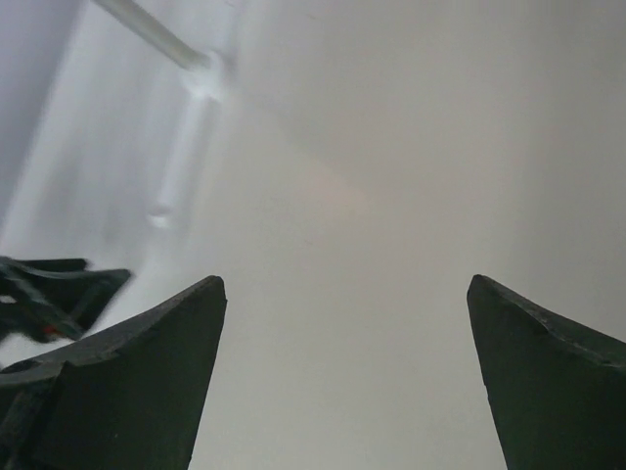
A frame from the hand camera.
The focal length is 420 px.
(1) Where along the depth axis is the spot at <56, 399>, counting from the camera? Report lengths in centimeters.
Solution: Estimated at 6.6 cm.
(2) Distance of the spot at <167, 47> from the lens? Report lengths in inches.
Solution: Close to 17.7 in.
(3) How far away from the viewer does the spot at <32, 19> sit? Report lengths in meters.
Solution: It's roughly 0.718 m from the lens.
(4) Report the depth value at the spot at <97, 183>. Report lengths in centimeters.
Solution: 59.1 cm, roughly.
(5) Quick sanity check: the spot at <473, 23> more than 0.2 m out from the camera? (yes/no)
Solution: Yes
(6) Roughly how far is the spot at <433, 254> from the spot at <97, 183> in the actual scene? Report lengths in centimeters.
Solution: roughly 46.7 cm
